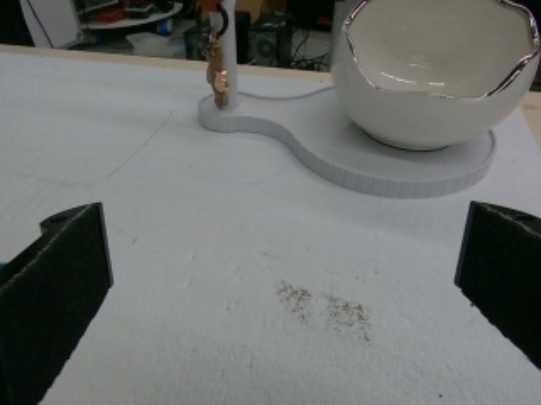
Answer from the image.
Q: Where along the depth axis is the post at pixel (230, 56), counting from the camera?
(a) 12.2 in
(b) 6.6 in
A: a
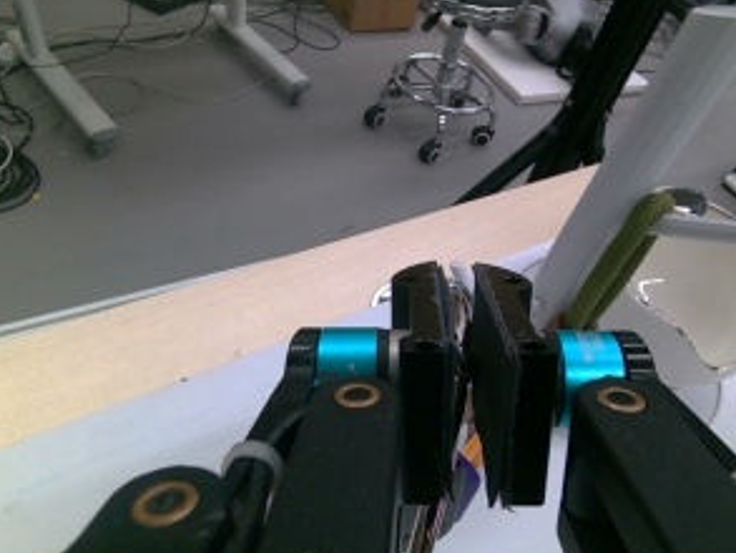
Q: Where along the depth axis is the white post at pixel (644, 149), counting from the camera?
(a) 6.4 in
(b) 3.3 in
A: a
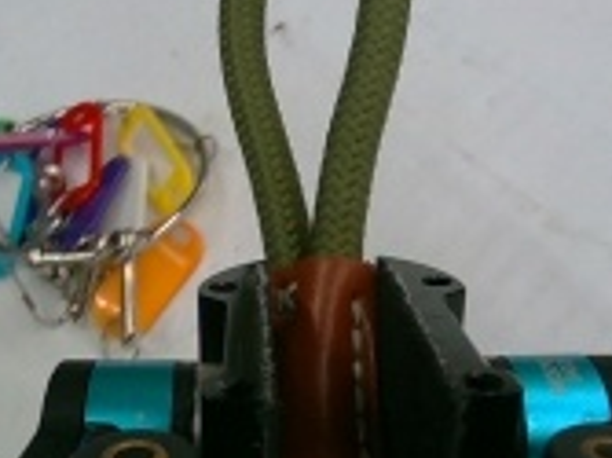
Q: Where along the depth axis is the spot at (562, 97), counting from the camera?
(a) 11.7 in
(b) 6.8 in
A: a
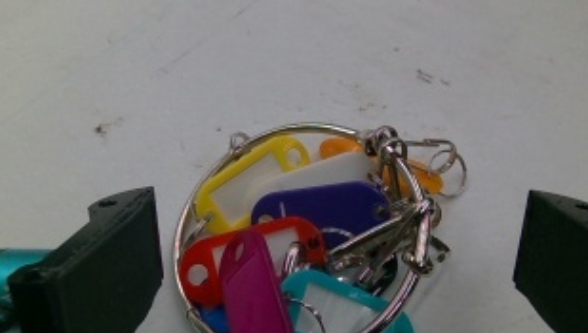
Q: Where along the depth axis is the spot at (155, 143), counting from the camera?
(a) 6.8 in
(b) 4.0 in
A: a
